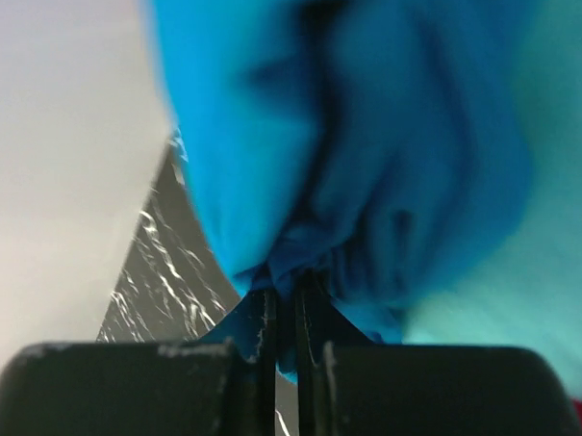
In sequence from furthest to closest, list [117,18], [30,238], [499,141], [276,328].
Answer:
[30,238] > [117,18] > [499,141] > [276,328]

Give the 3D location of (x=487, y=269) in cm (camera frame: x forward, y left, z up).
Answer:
(17.1, -9.0, -2.4)

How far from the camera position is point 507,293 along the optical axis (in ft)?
0.556

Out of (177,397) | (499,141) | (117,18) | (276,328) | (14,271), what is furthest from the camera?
(14,271)

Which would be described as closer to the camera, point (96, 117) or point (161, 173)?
point (96, 117)

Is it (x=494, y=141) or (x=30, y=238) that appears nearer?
(x=494, y=141)

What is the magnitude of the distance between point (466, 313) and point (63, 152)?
0.304 m

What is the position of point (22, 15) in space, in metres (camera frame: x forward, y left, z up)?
(0.201, 0.143, 0.107)

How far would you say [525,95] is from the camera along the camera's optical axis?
0.480 feet

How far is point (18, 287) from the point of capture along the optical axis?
41.6cm

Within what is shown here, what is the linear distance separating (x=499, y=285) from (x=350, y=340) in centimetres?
12.2

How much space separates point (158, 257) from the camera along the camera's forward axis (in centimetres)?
44.2

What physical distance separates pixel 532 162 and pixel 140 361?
0.548 feet

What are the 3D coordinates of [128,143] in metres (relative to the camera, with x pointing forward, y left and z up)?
(0.333, 0.143, 0.065)

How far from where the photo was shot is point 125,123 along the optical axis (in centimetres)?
31.0

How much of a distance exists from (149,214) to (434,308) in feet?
1.112

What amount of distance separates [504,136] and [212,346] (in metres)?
0.157

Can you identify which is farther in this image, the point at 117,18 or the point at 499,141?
the point at 117,18

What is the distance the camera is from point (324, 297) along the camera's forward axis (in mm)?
105

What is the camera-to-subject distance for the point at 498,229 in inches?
6.42

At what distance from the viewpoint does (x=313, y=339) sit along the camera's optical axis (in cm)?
7.8

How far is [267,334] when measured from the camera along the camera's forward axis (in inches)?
3.21

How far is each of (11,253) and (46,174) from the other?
11.4 centimetres
